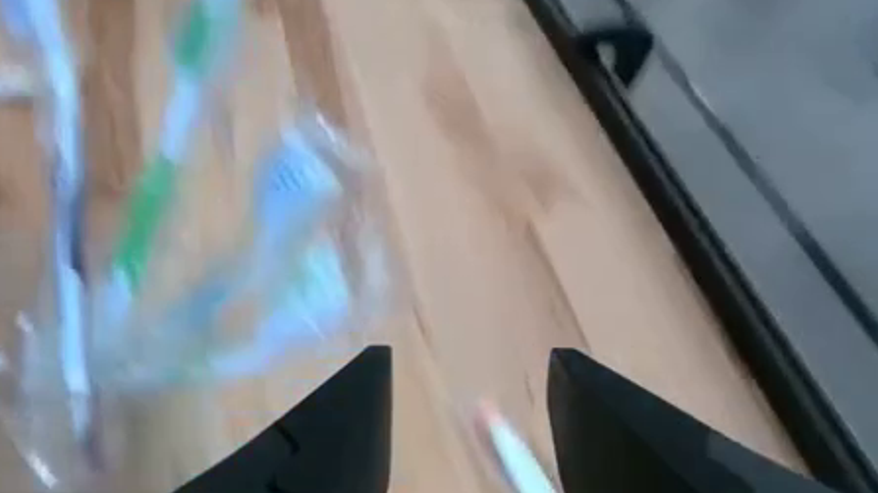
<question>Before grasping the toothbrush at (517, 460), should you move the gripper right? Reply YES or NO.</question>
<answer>YES</answer>
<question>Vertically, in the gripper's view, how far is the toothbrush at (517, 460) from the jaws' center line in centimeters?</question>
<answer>down by 13.4</answer>
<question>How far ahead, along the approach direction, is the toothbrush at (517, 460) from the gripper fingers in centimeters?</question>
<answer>14.9</answer>
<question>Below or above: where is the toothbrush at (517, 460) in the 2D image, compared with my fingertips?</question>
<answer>below</answer>
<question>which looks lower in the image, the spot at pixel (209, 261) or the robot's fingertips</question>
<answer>the robot's fingertips</answer>
